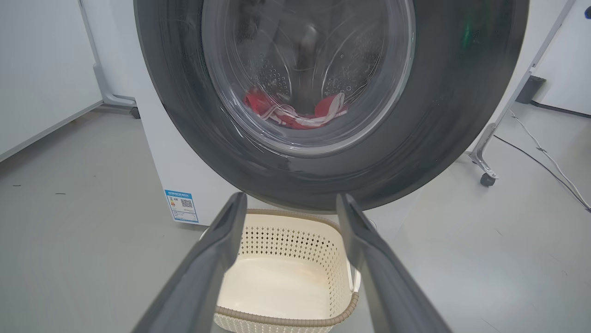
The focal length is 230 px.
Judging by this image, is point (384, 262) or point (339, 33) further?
point (339, 33)

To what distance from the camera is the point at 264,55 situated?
0.396 m

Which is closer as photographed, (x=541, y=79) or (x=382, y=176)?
(x=382, y=176)

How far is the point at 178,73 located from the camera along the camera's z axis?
1.153 feet

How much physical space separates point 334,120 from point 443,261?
1.676 ft

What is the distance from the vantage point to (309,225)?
0.507 metres

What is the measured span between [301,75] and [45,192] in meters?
0.830

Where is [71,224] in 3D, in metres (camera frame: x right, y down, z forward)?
(-0.584, 0.155, 0.580)

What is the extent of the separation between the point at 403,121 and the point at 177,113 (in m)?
0.364

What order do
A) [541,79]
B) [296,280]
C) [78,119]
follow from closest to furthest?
1. [296,280]
2. [78,119]
3. [541,79]

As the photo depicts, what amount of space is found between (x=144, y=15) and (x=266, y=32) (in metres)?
0.174

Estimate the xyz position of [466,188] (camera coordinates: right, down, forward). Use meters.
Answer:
(0.697, 0.097, 0.908)

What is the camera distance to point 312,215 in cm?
50.9

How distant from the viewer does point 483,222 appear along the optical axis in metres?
0.760

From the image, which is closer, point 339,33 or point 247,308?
point 339,33

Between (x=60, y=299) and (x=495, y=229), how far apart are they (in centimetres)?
117.7

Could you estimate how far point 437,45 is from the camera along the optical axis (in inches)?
11.37

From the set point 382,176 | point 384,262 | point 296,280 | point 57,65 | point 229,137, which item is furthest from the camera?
point 57,65

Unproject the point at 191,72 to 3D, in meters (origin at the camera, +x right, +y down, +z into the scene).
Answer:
(-0.162, -0.146, 0.360)

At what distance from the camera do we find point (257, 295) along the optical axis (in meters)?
0.480

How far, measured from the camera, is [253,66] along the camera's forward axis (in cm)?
40.3

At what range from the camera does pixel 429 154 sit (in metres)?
0.294

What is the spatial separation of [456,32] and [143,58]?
1.416 ft
